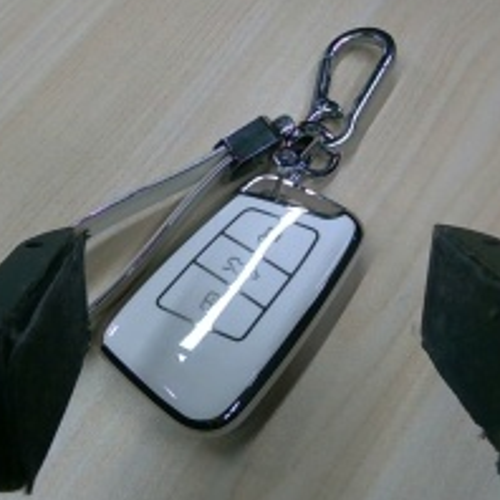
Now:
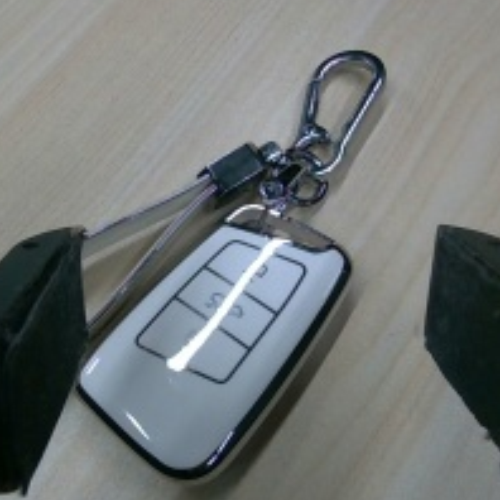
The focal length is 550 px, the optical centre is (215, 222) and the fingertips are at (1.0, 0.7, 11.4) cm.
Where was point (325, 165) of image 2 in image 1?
[337, 137]
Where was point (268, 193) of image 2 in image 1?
[283, 161]
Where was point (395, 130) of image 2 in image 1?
[405, 103]
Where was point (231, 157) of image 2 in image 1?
[246, 129]
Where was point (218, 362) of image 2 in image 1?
[235, 321]
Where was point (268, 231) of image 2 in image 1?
[283, 199]
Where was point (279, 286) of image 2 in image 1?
[292, 250]
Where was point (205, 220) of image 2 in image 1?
[222, 190]
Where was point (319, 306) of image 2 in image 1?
[331, 269]
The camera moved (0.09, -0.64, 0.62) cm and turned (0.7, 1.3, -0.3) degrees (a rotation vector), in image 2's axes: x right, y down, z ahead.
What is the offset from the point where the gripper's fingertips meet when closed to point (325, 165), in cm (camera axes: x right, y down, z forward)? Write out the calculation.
In image 1: (337, 137)
Lens distortion: small
With the camera's turn undone = (337, 137) rotated by (-0.7, -1.3, 0.3) degrees = (324, 145)
Shift in y = 145 − 165 = -20 px
Pixels from centre = 145 − 222 = -77 px
Depth = (focal length × move down − pixels from centre × move ahead) / shift = (550 × (-0.64) − (-77) × 0.62) / (-20) = (-352 − (-47.74)) / (-20) = -304.26 / (-20) = 15.2 cm
Right of the camera = (x − centre x) × depth / focal length = (325 − 215) × 15.2 / 550 = 3.0 cm
Down from the camera = (y − centre y) × depth / focal length = (165 − 222) × 15.2 / 550 = -1.6 cm
From the fingertips = (right, down, depth) − fingertips = (3.0, -1.6, 15.2) − (1.0, 0.7, 11.4) = (2.0, -2.3, 3.8) cm
Between the fingers? no
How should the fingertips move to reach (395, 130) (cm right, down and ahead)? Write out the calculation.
In image 1: (405, 103)
Lens distortion: small
With the camera's turn undone = (405, 103) rotated by (-0.7, -1.3, 0.3) degrees = (391, 112)
Shift in y = 112 − 130 = -18 px
Pixels from centre = 112 − 222 = -110 px
Depth = (focal length × move down − pixels from centre × move ahead) / shift = (550 × (-0.64) − (-110) × 0.62) / (-18) = (-352 − (-68.2)) / (-18) = -283.8 / (-18) = 15.8 cm
Right of the camera = (x − centre x) × depth / focal length = (395 − 215) × 15.8 / 550 = 5.2 cm
Down from the camera = (y − centre y) × depth / focal length = (130 − 222) × 15.8 / 550 = -2.6 cm
From the fingertips = (right, down, depth) − fingertips = (5.2, -2.6, 15.8) − (1.0, 0.7, 11.4) = (4.2, -3.3, 4.4) cm
Between the fingers? no
